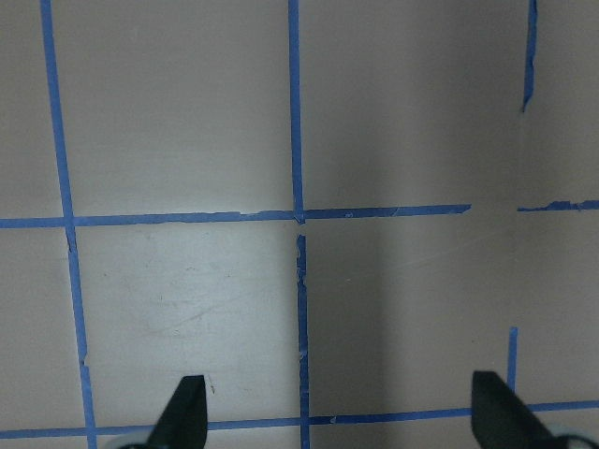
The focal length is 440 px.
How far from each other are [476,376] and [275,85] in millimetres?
361

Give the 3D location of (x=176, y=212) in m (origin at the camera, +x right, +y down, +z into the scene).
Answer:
(-0.136, -0.011, 0.455)

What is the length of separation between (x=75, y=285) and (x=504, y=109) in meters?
0.48

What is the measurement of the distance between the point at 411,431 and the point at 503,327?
16.2cm

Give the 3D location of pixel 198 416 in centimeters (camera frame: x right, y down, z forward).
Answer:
(-3.1, 5.5, 12.4)

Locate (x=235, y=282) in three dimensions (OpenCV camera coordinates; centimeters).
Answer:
(-7.7, 6.4, 47.1)

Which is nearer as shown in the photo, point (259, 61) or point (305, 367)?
point (259, 61)

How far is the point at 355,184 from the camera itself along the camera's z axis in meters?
0.46

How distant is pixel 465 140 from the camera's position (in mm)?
457

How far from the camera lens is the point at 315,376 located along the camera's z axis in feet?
1.63

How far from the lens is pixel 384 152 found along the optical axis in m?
0.46

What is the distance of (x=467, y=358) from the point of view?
1.649 ft

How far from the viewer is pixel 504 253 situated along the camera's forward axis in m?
0.48

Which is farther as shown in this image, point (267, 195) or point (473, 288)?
point (473, 288)

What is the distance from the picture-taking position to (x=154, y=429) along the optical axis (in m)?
0.11

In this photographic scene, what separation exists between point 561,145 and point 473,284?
0.574 ft

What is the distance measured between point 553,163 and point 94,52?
18.95 inches

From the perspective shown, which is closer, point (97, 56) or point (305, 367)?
point (97, 56)

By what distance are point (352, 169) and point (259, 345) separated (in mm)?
218

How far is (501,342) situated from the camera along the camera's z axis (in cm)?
50.1

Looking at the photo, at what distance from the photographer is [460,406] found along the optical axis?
1.681 feet
